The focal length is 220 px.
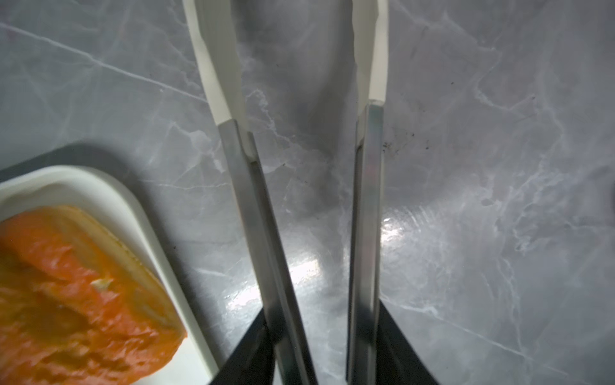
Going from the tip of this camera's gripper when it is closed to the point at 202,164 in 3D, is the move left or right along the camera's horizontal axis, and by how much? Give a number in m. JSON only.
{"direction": "left", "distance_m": 0.069}

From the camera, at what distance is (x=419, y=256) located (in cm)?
13.5

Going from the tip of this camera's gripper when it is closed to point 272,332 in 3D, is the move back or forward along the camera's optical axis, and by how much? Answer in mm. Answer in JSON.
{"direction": "back", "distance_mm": 25}

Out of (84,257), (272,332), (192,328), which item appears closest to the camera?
(272,332)

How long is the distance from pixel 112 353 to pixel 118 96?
12.9 cm

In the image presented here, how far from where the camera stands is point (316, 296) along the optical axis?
5.58 inches

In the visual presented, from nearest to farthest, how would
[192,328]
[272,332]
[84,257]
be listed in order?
1. [272,332]
2. [84,257]
3. [192,328]

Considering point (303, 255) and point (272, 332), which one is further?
point (303, 255)

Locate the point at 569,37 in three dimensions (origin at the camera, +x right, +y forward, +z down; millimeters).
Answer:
(128, 111, -72)

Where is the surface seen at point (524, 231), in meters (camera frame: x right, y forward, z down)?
(0.123, 0.131, 0.026)

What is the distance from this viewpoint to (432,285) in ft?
0.46

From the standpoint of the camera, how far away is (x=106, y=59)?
11.6 cm

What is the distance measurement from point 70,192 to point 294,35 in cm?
15.3

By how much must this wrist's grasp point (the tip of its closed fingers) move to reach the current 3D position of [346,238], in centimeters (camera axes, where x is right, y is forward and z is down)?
(1.7, 3.9, -2.0)

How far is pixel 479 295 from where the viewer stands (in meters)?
0.14

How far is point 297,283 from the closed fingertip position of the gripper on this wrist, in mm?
49

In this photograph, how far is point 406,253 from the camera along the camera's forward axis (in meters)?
0.14

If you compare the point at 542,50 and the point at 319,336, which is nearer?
the point at 542,50

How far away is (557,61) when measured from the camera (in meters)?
0.11

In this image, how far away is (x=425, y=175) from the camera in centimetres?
12.6

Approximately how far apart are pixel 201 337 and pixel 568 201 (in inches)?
9.43

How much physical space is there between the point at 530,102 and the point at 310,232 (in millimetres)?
140

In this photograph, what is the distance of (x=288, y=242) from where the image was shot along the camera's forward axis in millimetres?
134

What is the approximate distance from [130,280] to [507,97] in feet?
0.75

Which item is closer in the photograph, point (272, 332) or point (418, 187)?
point (272, 332)

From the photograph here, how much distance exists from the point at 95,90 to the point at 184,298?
0.12m

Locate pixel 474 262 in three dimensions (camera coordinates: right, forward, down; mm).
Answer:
(95, 136, 45)
